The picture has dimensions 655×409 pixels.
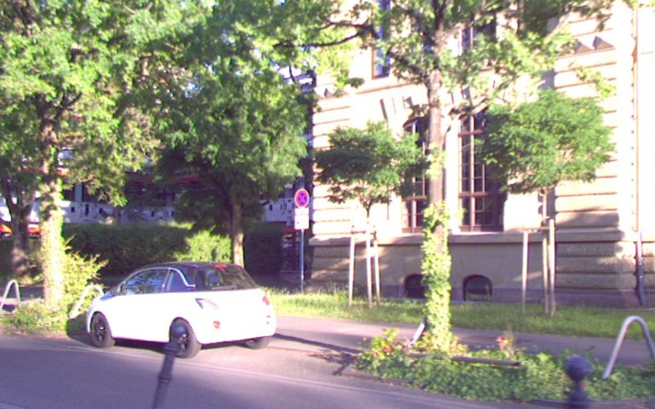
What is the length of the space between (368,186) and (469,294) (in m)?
5.45

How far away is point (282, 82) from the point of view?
17.1 metres

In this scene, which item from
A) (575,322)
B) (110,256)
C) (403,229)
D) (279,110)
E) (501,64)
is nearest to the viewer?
(501,64)

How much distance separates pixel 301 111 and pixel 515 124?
14.7 feet

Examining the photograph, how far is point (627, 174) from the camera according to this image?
20195 millimetres

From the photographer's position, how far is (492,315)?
17.1 m

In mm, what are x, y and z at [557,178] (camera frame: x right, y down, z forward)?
(4574, -512, 15733)

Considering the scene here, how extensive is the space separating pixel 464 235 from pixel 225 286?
12.0 meters

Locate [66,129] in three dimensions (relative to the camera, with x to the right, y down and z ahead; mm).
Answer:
(-7080, -1965, 22080)

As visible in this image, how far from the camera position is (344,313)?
19.4 meters

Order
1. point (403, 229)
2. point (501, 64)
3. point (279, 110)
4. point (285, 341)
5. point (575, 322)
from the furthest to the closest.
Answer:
point (403, 229), point (279, 110), point (575, 322), point (285, 341), point (501, 64)

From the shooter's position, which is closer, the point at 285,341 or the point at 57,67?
the point at 57,67

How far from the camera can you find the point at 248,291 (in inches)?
506

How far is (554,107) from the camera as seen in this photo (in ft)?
53.6

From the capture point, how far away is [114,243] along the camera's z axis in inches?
1261

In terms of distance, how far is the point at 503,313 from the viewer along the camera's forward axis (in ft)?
57.4

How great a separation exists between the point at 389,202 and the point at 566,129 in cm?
591

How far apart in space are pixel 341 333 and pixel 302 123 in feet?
17.3

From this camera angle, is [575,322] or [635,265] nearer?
[575,322]

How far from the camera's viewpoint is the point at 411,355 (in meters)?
10.8

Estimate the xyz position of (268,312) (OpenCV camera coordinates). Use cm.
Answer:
(-96, 172, 1299)

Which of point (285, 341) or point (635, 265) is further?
point (635, 265)

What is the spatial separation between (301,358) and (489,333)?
4.49 metres
